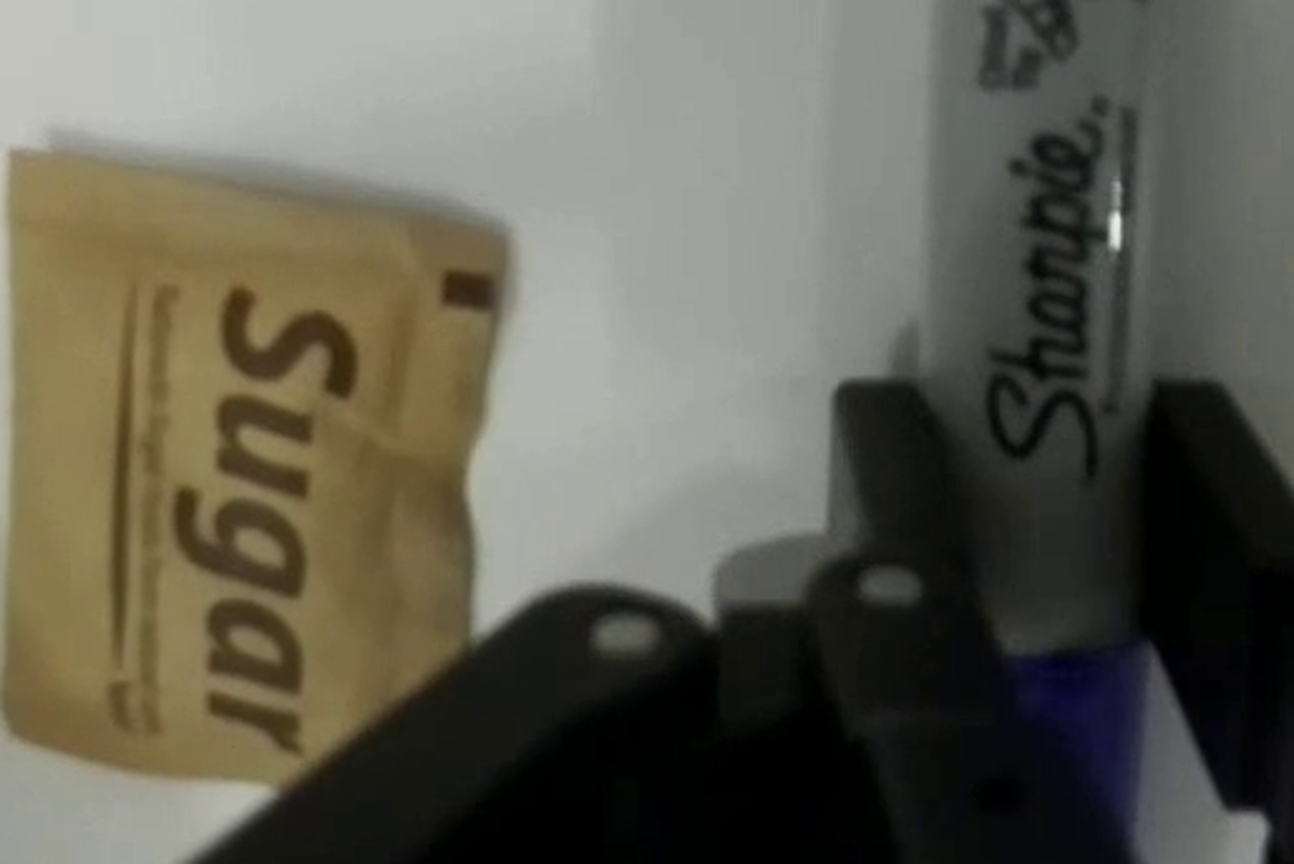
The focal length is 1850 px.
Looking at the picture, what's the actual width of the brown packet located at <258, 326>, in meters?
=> Approx. 0.044 m.
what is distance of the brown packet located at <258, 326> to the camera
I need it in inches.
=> Approx. 6.6 in.
